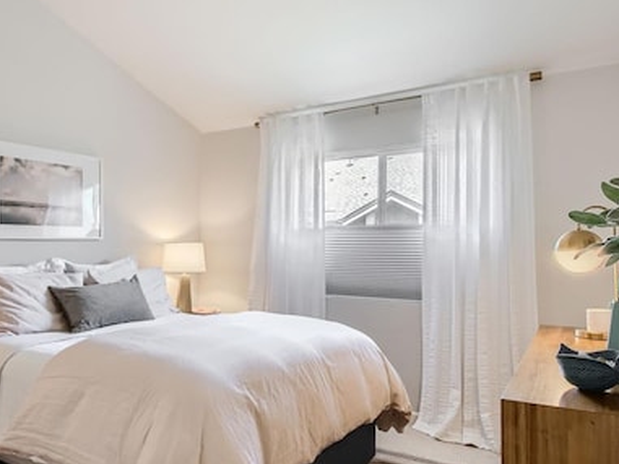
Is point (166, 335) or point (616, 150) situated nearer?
point (166, 335)

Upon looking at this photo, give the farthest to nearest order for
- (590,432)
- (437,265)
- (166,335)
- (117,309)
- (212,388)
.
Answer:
(437,265) > (117,309) > (166,335) > (212,388) > (590,432)

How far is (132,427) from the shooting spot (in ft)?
5.13

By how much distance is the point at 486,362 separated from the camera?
10.7ft

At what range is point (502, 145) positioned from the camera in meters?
3.31

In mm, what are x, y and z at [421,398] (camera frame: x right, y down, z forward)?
(774, 1168, 3472)

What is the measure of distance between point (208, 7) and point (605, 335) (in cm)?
289

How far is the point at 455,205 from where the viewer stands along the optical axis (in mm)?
3440

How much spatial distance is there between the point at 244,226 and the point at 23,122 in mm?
1971

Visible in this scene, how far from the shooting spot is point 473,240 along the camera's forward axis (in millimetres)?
3360

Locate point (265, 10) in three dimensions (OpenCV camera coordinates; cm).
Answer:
(-29, -142, 316)

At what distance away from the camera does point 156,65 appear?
3.90 metres

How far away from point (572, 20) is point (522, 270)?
1468 mm

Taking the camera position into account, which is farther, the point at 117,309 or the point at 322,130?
the point at 322,130

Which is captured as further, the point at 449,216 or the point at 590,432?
the point at 449,216

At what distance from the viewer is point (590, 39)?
9.82ft

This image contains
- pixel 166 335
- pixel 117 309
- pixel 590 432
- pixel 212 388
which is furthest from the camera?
pixel 117 309

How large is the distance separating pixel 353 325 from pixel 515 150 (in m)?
1.71

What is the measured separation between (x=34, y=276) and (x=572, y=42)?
3455mm

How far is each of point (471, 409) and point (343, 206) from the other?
1.75m

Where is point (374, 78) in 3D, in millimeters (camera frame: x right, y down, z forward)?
(462, -1110, 3631)

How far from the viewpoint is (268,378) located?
1834mm

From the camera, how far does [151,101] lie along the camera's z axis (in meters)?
4.27
